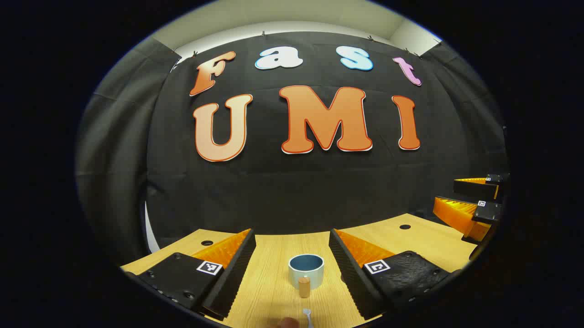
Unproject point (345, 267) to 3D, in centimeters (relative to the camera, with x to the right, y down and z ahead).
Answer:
(4.0, 8.3, 7.7)

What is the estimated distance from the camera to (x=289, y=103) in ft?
1.747

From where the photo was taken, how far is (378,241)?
1.313 feet

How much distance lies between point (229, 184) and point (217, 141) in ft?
0.716

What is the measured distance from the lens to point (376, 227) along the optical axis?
512mm

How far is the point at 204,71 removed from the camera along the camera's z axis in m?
0.537

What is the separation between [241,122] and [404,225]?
876mm

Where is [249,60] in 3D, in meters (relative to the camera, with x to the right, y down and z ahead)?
(-0.215, -0.622, 0.529)

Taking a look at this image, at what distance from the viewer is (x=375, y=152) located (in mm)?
550

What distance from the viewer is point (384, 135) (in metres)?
0.539

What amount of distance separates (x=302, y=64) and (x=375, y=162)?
0.622 meters

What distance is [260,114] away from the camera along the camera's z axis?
21.44 inches

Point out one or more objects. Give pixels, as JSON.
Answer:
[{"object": "cup", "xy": [306, 269]}]

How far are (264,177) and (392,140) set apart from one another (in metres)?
0.596

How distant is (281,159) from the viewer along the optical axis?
559mm
